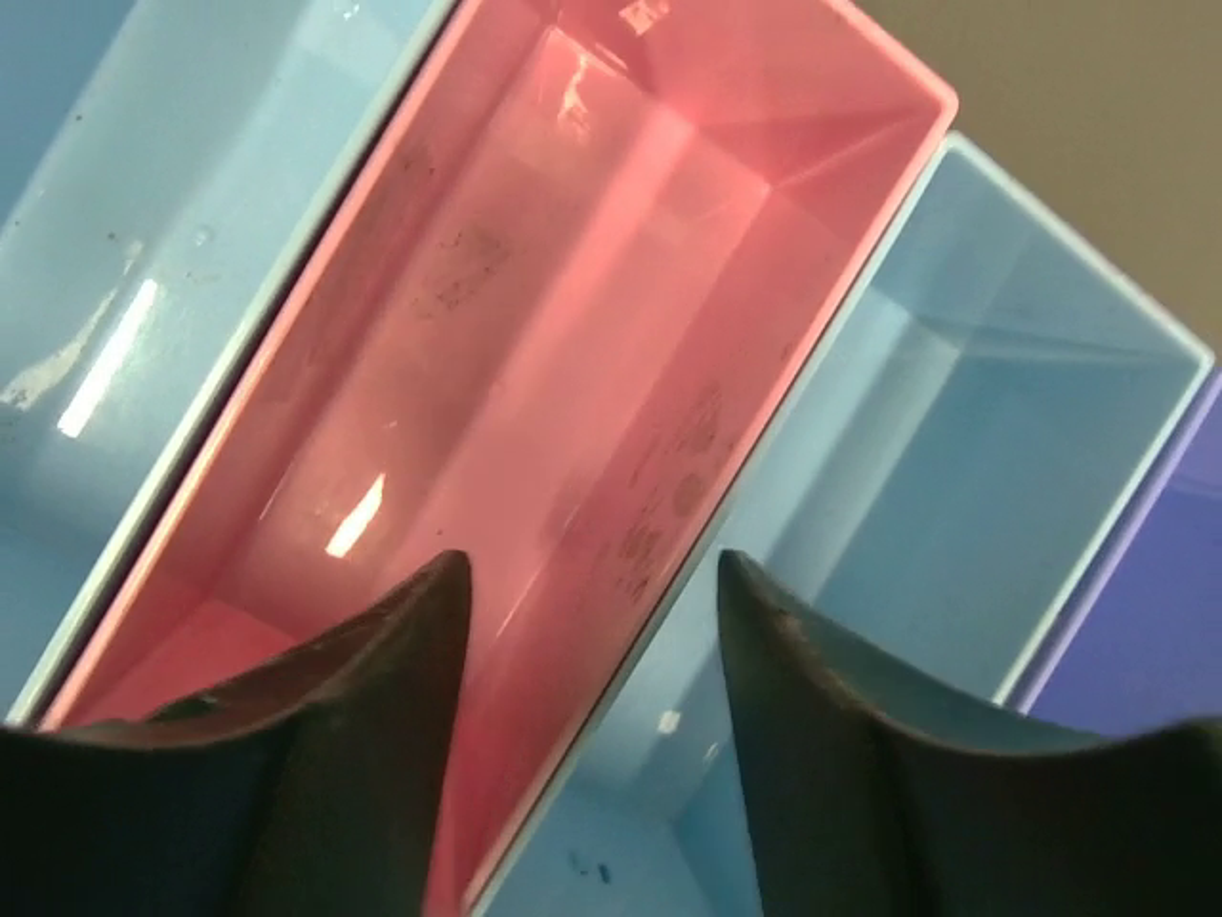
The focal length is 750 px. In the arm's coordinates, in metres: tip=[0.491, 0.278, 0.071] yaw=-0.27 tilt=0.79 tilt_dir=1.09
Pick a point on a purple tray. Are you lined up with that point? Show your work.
Purple tray: pixel (1131, 663)
Spot straight below the gripper: (592, 566)
Gap right in the image ≈ 0.150 m
Gap up in the image ≈ -0.035 m
Image right, in the arm's axes = (cos(yaw), sin(yaw)) = (cos(-0.27), sin(-0.27)) = (0.964, -0.267)
Image up, in the arm's axes = (-sin(yaw), cos(yaw)) = (0.267, 0.964)
Move = gap right × image right + gap up × image up = 0.150 × (0.964, -0.267) + (-0.035) × (0.267, 0.964) = (0.135, -0.074) m
Target = tip + move = (0.491, 0.278) + (0.135, -0.074) = (0.626, 0.204) m
Length of the move = √(0.135² + (-0.074)²) = 0.154 m
Lined up (within 0.02 m)? 0.154 ≥ 0.02, so no
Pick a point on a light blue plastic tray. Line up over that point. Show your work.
Light blue plastic tray: pixel (184, 134)
Spot straight below the gripper: (592, 566)
Gap right in the image ≈ -0.083 m
Gap up in the image ≈ 0.089 m
Image right, in the arm's axes = (cos(yaw), sin(yaw)) = (cos(-0.27), sin(-0.27)) = (0.964, -0.267)
Image up, in the arm's axes = (-sin(yaw), cos(yaw)) = (0.267, 0.964)
Move = gap right × image right + gap up × image up = -0.083 × (0.964, -0.267) + 0.089 × (0.267, 0.964) = (-0.056, 0.108) m
Target = tip + move = (0.491, 0.278) + (-0.056, 0.108) = (0.435, 0.386) m
Length of the move = √((-0.056)² + 0.108²) = 0.122 m
Already lined up (within 0.02 m)? 0.122 ≥ 0.02, so no
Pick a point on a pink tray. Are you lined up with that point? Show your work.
Pink tray: pixel (617, 209)
Spot straight below the gripper: (592, 566)
Gap right in the image ≈ 0.013 m
Gap up in the image ≈ 0.079 m
Image right, in the arm's axes = (cos(yaw), sin(yaw)) = (cos(-0.27), sin(-0.27)) = (0.964, -0.267)
Image up, in the arm's axes = (-sin(yaw), cos(yaw)) = (0.267, 0.964)
Move = gap right × image right + gap up × image up = 0.013 × (0.964, -0.267) + 0.079 × (0.267, 0.964) = (0.034, 0.073) m
Target = tip + move = (0.491, 0.278) + (0.034, 0.073) = (0.525, 0.351) m
Length of the move = √(0.034² + 0.073²) = 0.081 m
Lined up (within 0.02 m)? 0.081 ≥ 0.02, so no
